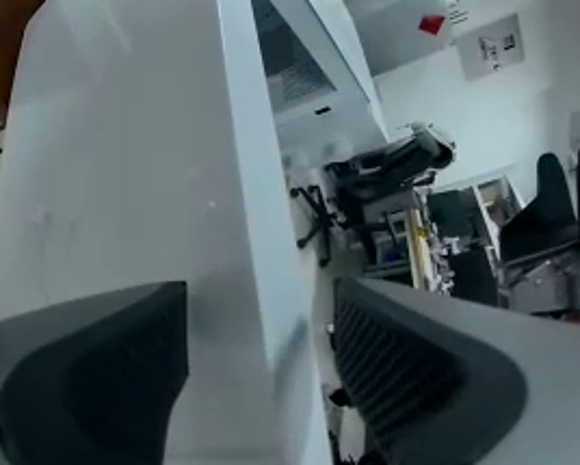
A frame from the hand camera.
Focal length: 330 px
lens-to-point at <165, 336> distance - 8 cm.
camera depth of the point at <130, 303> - 7 cm.
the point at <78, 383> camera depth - 5 cm.
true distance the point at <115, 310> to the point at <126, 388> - 2 cm.
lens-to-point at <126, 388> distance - 7 cm.
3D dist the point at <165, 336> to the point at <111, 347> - 2 cm.
